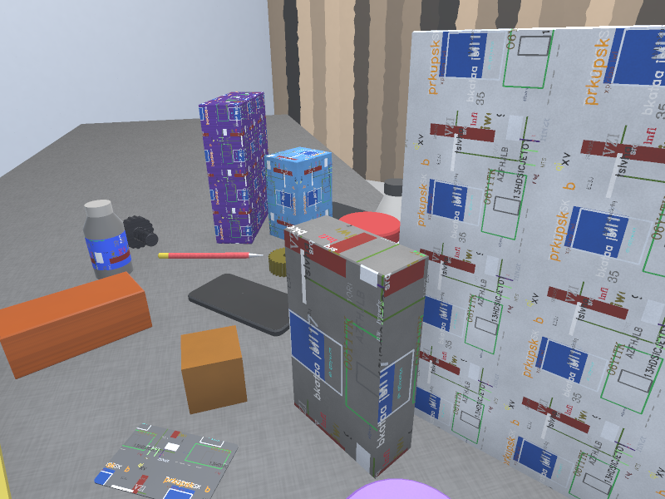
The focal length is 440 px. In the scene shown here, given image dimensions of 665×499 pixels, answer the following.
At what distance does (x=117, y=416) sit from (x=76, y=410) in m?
0.038

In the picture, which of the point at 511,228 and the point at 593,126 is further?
the point at 511,228

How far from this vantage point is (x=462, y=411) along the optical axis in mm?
324

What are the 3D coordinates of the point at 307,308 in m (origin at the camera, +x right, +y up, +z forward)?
(-0.017, -0.042, 0.307)

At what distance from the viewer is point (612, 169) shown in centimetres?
21.3

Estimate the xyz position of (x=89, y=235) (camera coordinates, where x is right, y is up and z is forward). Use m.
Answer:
(-0.300, 0.017, 0.541)

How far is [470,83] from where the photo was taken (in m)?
0.241

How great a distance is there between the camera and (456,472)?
310 mm

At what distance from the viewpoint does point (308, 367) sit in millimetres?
330

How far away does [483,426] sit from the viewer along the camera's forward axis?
317 millimetres

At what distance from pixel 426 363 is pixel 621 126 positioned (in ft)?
0.660

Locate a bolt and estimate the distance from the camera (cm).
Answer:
(140, 232), 63.0 cm

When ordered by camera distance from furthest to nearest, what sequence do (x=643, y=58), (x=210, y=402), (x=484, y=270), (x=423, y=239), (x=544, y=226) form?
(x=210, y=402) → (x=423, y=239) → (x=484, y=270) → (x=544, y=226) → (x=643, y=58)

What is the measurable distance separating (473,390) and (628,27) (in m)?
0.233

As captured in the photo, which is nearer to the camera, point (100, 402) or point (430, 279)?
point (430, 279)

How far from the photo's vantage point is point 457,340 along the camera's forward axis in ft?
1.002

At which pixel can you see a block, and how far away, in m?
(213, 369), 0.350 m

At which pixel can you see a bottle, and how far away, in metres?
(105,239), 0.545 metres

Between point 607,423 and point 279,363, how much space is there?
0.266 metres

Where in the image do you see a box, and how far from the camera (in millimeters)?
(298,187), 620 millimeters

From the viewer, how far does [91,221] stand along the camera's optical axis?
1.769 feet
